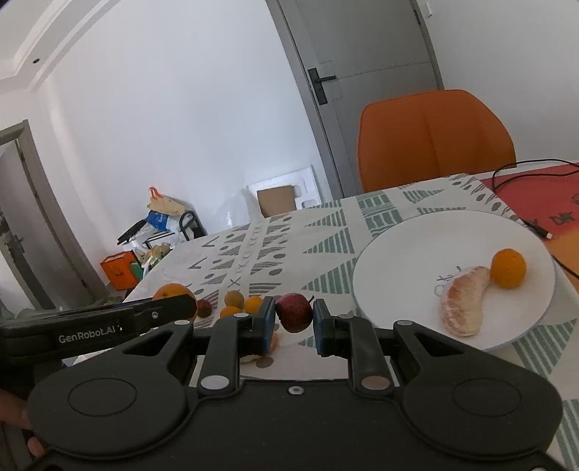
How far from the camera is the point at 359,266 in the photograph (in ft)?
0.895

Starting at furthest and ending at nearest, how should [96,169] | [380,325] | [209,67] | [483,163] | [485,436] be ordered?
[96,169] > [209,67] > [483,163] > [380,325] > [485,436]

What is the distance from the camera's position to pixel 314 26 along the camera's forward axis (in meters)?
1.277

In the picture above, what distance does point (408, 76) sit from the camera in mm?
1338

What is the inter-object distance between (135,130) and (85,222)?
118.6cm

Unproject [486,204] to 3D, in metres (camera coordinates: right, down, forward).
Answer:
(0.289, -0.046, 0.325)

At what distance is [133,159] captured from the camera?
1.847 meters

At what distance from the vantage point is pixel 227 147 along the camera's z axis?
1.728 metres

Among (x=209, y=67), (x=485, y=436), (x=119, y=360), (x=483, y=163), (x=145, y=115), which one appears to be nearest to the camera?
(x=485, y=436)

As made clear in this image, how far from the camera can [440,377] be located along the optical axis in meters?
0.052

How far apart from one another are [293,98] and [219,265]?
1.388 metres

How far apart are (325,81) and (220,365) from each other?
5.543 ft

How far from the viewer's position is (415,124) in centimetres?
67.3

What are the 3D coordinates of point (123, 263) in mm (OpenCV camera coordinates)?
(-1509, 244, 2144)

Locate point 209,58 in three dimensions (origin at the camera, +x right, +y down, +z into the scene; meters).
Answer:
(-0.523, -1.141, 1.445)

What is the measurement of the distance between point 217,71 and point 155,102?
52.6cm

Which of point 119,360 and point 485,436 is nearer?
point 485,436

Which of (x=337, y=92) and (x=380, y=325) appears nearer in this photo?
(x=380, y=325)

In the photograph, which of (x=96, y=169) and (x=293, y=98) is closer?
(x=293, y=98)

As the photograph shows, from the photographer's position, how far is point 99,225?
2.200 m

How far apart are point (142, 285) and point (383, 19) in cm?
177.9

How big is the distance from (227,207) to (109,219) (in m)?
1.328

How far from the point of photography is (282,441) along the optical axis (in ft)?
0.130
